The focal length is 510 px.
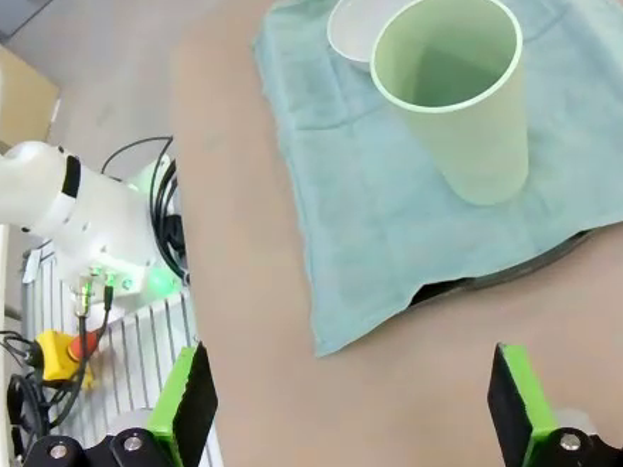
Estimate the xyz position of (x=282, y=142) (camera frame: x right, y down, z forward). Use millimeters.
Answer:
(-29, -89, 494)

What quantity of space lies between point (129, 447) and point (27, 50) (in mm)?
3841

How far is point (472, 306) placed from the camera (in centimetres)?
37.1

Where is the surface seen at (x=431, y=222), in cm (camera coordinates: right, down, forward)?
(9.5, -0.8, 40.0)

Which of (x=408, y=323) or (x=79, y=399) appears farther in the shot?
(x=79, y=399)

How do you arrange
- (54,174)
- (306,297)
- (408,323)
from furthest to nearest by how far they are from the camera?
(54,174) → (306,297) → (408,323)

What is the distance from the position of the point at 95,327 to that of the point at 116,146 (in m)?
1.60

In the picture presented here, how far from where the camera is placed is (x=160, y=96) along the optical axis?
6.841ft

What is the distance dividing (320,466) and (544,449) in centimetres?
32.7

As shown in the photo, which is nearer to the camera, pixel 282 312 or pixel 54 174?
pixel 282 312

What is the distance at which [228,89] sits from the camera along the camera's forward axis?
0.58 metres

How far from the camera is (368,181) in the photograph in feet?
1.44

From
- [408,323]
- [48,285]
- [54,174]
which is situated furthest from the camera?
[48,285]

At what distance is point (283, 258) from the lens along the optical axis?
0.46 meters

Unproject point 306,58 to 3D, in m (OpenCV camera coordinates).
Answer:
(-0.007, -0.181, 0.512)

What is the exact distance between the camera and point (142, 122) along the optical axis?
6.845 feet

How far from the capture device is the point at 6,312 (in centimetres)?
83.6

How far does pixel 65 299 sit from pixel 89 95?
192.4 centimetres

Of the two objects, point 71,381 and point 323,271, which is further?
point 71,381

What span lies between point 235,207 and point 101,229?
241 millimetres

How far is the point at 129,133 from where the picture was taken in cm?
210.1

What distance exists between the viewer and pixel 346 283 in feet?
1.31

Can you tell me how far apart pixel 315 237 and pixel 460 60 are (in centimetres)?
18.7
